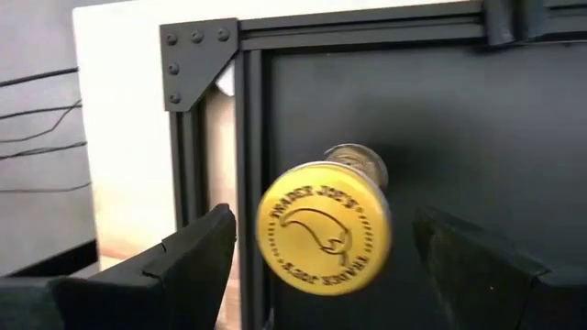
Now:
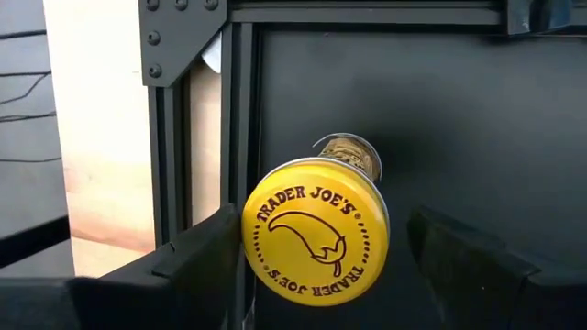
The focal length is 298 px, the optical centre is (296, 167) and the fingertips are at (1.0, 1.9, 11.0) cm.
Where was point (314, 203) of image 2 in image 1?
[320, 200]
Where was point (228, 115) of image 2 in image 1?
[242, 134]
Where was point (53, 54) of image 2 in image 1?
[86, 90]
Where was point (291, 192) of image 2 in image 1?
[300, 192]
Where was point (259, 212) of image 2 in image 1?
[272, 210]
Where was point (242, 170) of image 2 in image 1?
[256, 183]
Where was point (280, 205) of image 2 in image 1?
[291, 203]
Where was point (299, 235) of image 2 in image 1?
[309, 229]
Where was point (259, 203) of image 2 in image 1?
[272, 202]
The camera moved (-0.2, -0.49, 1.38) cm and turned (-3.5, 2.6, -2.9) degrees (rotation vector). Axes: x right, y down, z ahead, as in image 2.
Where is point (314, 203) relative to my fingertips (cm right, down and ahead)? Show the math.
In image 1: (320, 200)
Lens distortion: small
Without the rotation = (320, 200) rotated by (3.5, -2.6, 2.9) degrees = (305, 182)
Disparity in y = 182 - 203 = -21 px
Pixels from centre = 182 - 167 = 15 px
Depth = (focal length * move down - pixels from centre * move ahead) / disparity = (298 * (-0.49) - 15 * 1.38) / (-21) = (-146.02 - 20.7) / (-21) = -166.72 / (-21) = 7.9 cm
Right of the camera = (x - centre x) * depth / focal length = (314 - 296) * 7.9 / 298 = 0.5 cm
Down from the camera = (y - centre y) * depth / focal length = (203 - 167) * 7.9 / 298 = 1.0 cm
Offset = (right, down, depth) - fingertips = (0.5, 1.0, 7.9) - (1.0, 1.9, 11.0) = (-0.5, -0.9, -3.1) cm
Between the fingers? no
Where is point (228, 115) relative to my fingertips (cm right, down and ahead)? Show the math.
In image 1: (242, 134)
Lens distortion: small
Without the rotation = (242, 134) rotated by (3.5, -2.6, 2.9) degrees = (230, 112)
Disparity in y = 112 - 115 = -3 px, too small to triangulate
Depth by eye ≈ 18.8 cm
Right of the camera = (x - centre x) * depth / focal length = (228 - 296) * 18.8 / 298 = -4.3 cm
Down from the camera = (y - centre y) * depth / focal length = (115 - 167) * 18.8 / 298 = -3.3 cm
Offset = (right, down, depth) - fingertips = (-4.3, -3.3, 18.8) - (1.0, 1.9, 11.0) = (-5.3, -5.2, 7.8) cm
Between the fingers? no
